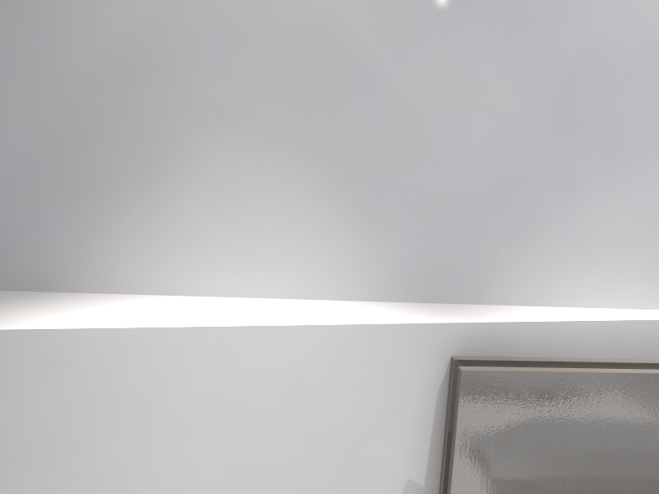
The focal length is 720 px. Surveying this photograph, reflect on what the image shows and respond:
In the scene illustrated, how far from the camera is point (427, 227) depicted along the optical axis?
168cm

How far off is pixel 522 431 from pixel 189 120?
0.99m

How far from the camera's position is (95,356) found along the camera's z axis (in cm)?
144

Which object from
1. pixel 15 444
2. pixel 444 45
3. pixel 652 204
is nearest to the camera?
pixel 15 444

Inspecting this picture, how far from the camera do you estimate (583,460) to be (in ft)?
5.27

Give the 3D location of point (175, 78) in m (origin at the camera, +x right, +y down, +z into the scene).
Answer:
(-0.33, -0.36, 1.55)

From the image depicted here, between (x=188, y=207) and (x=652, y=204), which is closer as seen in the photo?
(x=188, y=207)

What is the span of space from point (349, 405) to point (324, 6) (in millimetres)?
870

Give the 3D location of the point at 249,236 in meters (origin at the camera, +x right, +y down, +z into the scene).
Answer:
(-0.18, -0.03, 1.65)

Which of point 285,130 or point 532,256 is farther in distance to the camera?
point 532,256

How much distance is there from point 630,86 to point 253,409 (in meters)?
1.13

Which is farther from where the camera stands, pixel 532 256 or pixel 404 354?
pixel 532 256

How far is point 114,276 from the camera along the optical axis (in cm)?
164

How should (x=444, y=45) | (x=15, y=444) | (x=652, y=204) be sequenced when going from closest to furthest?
(x=15, y=444) → (x=444, y=45) → (x=652, y=204)

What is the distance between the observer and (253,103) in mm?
1578

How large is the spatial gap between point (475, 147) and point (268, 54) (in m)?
0.52

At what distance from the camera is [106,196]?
5.23ft

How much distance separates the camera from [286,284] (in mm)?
1683

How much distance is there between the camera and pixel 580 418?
1587 millimetres

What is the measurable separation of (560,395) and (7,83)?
135cm

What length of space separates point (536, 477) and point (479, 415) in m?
0.20

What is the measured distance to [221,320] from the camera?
59.8 inches

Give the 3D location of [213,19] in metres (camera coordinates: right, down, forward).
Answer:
(-0.25, -0.48, 1.53)
